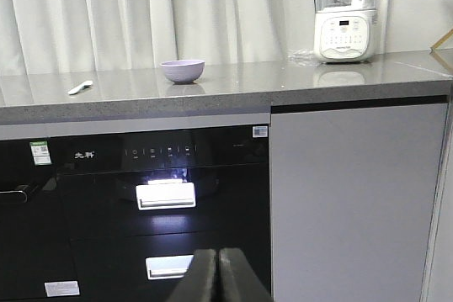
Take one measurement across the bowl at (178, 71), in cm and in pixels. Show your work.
Physical size ≈ 10.8 cm
Edges: (163, 71), (201, 71)
Size in pixels = 201 - 163 = 38 px
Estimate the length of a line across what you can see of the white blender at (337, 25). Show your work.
Physical size ≈ 18.6 cm
Edges: (315, 25), (375, 25)
Size in pixels = 375 - 315 = 60 px
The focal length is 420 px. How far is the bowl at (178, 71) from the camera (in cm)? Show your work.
Depth = focal length × physical size / size in pixels = 420 × 10.8 / 38 = 119.4 cm
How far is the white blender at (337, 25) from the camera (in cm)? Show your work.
Depth = focal length × physical size / size in pixels = 420 × 18.6 / 60 = 130.2 cm
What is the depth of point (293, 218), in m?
1.220
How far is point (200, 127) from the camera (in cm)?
111.3
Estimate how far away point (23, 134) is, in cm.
110.9
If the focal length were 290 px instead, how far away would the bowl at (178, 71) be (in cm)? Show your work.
Depth = focal length × physical size / size in pixels = 290 × 10.8 / 38 = 82.4 cm
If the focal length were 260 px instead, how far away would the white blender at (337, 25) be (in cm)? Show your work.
Depth = focal length × physical size / size in pixels = 260 × 18.6 / 60 = 80.6 cm
